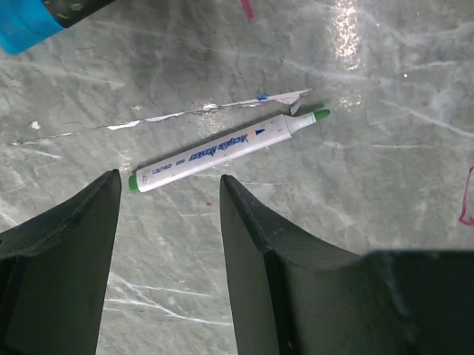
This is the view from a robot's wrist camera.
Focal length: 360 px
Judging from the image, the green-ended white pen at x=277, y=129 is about 11.1 centimeters long.
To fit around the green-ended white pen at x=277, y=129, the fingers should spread 1.2 centimeters.
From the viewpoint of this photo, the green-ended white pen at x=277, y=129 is 17.2 centimeters away.
